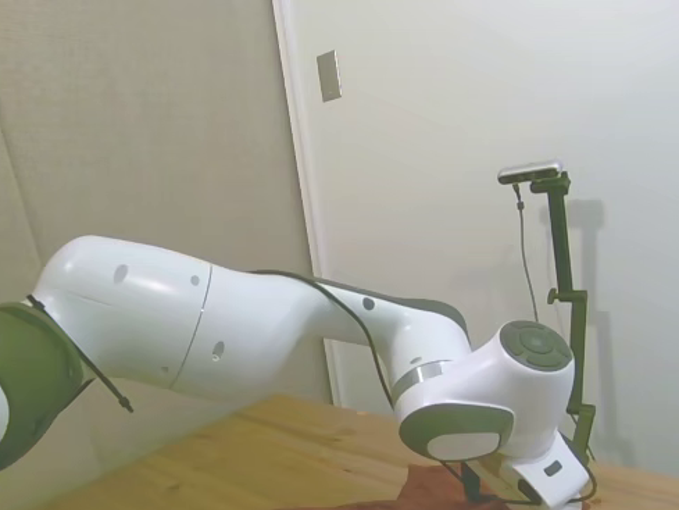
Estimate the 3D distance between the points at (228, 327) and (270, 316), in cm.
3.7
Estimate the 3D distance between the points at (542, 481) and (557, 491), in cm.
1.7
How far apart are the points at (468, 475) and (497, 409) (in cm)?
25.9
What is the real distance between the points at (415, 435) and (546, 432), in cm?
14.0
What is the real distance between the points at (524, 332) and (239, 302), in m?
0.27
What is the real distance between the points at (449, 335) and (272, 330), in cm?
21.6
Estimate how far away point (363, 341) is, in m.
0.58
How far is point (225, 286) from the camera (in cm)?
41.4
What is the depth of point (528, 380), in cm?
49.2
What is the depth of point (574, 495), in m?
0.57
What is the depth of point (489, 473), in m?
0.67
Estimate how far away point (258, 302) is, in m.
0.43
